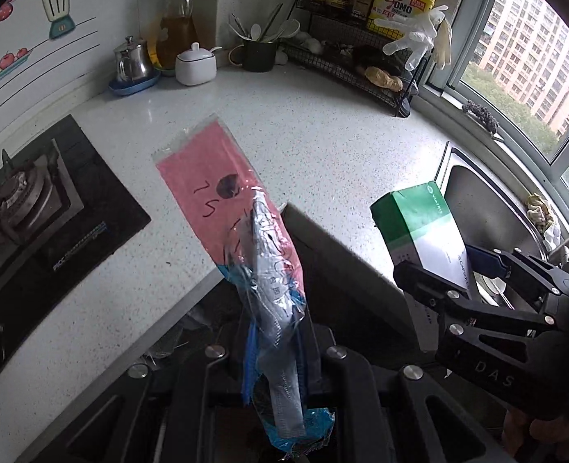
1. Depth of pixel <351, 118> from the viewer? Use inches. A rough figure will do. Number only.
18
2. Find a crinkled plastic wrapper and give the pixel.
<229, 217>
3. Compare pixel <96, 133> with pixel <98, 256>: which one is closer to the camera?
pixel <98, 256>
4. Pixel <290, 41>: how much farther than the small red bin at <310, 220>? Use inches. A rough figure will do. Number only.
No small red bin in view
